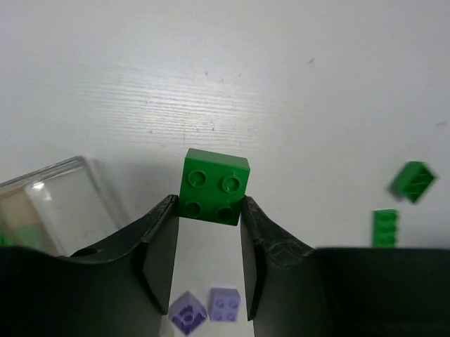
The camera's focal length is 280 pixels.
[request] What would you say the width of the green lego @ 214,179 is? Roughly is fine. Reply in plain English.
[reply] 3 cm or so.
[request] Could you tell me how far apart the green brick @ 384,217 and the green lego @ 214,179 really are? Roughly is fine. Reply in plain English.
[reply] I get 32 cm.
